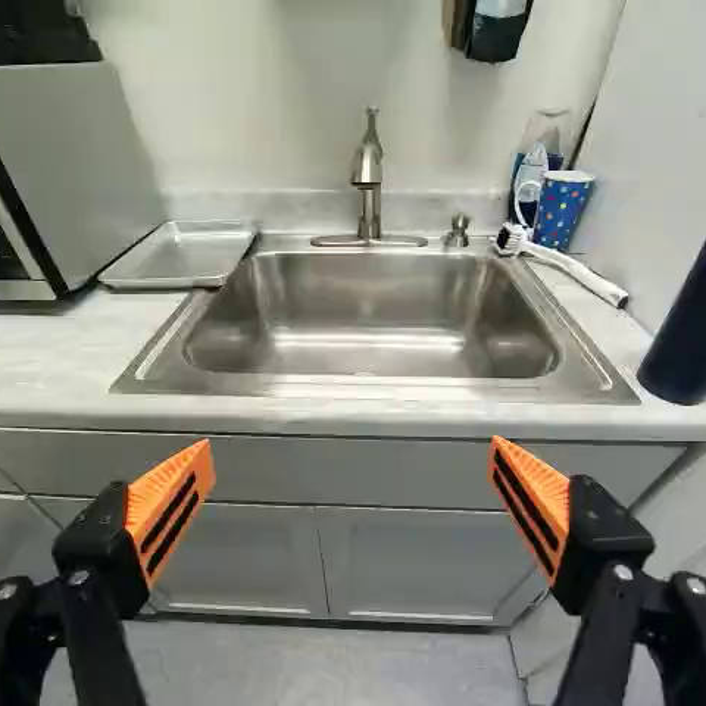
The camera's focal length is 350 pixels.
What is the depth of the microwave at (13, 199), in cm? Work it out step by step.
Real span ~ 31.2 cm
Opposite edges: (8, 67), (18, 299)
Apparent span = sqrt((18 - 8)**2 + (299 - 67)**2) = 232 px
Distance from the camera = focal length * real span / apparent span = 350 * 31.2 / 232 = 47.1 cm
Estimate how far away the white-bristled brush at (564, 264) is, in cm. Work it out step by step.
Real span ~ 24.9 cm
Opposite edges: (499, 235), (626, 291)
Apparent span = sqrt((626 - 499)**2 + (291 - 235)**2) = 139 px
Distance from the camera = focal length * real span / apparent span = 350 * 24.9 / 139 = 62.7 cm
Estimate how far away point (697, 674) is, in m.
0.08
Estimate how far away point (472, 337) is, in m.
0.79
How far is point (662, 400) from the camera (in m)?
0.40
